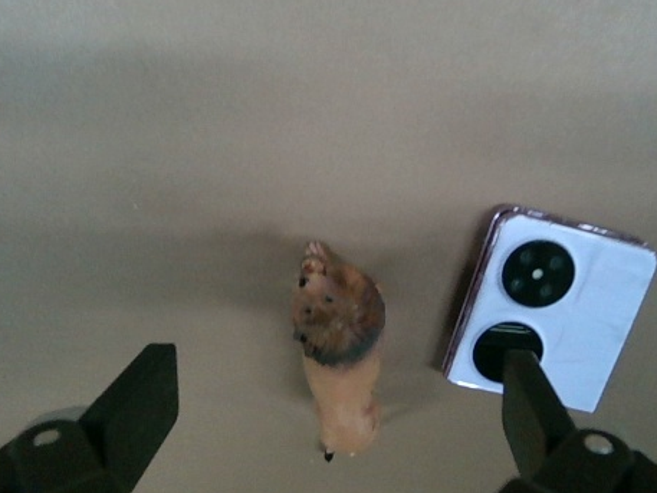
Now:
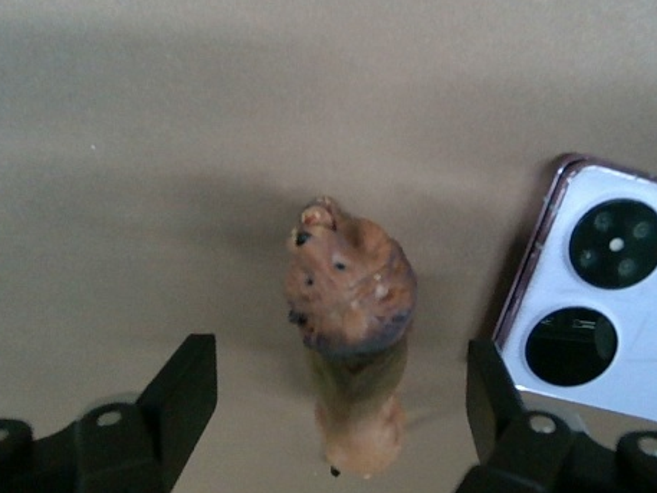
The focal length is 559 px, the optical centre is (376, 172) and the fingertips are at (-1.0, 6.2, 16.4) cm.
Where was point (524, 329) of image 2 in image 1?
[471, 339]
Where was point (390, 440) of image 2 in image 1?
[369, 426]
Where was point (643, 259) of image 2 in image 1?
[558, 284]
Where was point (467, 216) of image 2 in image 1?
[427, 252]
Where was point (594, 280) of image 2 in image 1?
[522, 301]
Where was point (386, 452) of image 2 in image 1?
[366, 435]
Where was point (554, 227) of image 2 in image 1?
[490, 262]
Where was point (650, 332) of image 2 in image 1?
[568, 340]
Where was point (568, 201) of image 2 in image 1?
[500, 242]
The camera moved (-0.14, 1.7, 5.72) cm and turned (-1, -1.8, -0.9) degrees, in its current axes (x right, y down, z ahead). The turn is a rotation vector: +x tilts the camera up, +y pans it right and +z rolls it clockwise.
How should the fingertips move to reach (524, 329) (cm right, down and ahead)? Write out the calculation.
In image 1: (471, 339)
Lens distortion: small
With the camera's turn undone = (471, 339) rotated by (1, 1.8, 0.9) degrees = (486, 331)
Shift in x = 486 - 524 = -38 px
Pixels from centre = 486 - 376 = 110 px
Depth = (focal length · move right - pixels from centre · move ahead) / shift = (559 · (-0.14) - 110 · 5.72) / (-38) = (-78.26 - 629.2) / (-38) = -707.46 / (-38) = 18.6 cm
Right of the camera = (x - centre x) · depth / focal length = (524 - 376) · 18.6 / 559 = 4.9 cm
Down from the camera = (y - centre y) · depth / focal length = (329 - 172) · 18.6 / 559 = 5.2 cm
From the fingertips = (right, down, depth) - fingertips = (4.9, 5.2, 18.6) - (-1.0, 6.2, 16.4) = (5.9, -1.0, 2.2) cm
Between the fingers? no
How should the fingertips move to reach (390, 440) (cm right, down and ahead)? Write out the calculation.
In image 1: (369, 426)
Lens distortion: small
With the camera's turn undone = (369, 426) rotated by (1, 1.8, 0.9) degrees = (383, 414)
Shift in y = 414 - 440 = -26 px
Pixels from centre = 414 - 172 = 242 px
Depth = (focal length · move down - pixels from centre · move ahead) / shift = (559 · 1.7 - 242 · 5.72) / (-26) = (950.3 - 1384.24) / (-26) = -433.94 / (-26) = 16.7 cm
Right of the camera = (x - centre x) · depth / focal length = (390 - 376) · 16.7 / 559 = 0.4 cm
Down from the camera = (y - centre y) · depth / focal length = (440 - 172) · 16.7 / 559 = 8.0 cm
From the fingertips = (right, down, depth) - fingertips = (0.4, 8.0, 16.7) - (-1.0, 6.2, 16.4) = (1.4, 1.8, 0.3) cm
Between the fingers? maybe
